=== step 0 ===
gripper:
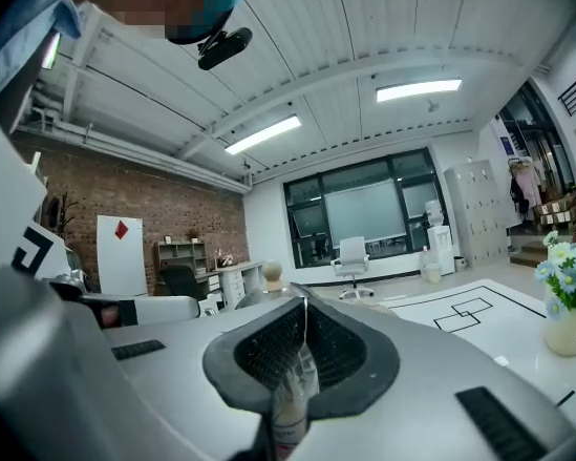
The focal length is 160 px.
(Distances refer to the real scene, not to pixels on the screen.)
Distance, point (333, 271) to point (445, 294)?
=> Around 2.96m.
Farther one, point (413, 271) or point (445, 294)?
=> Point (413, 271).
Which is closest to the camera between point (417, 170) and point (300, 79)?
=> Point (300, 79).
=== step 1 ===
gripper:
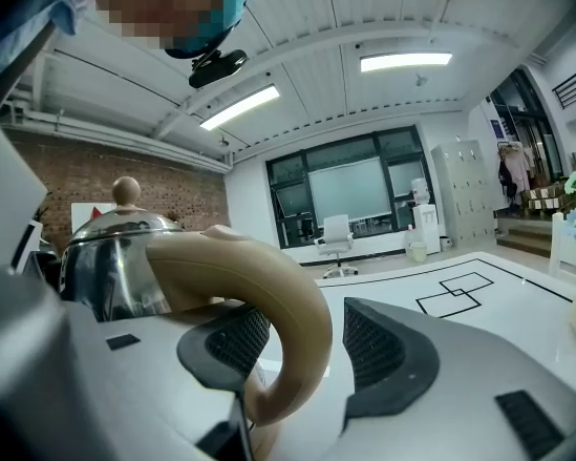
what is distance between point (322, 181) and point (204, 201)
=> Around 2.53m.
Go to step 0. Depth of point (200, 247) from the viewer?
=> Around 2.74m.
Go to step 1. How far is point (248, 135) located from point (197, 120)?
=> Around 1.14m.
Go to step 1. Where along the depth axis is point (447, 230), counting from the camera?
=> Around 2.08m.
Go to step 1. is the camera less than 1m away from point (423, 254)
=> No.
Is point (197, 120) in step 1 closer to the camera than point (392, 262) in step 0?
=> Yes.
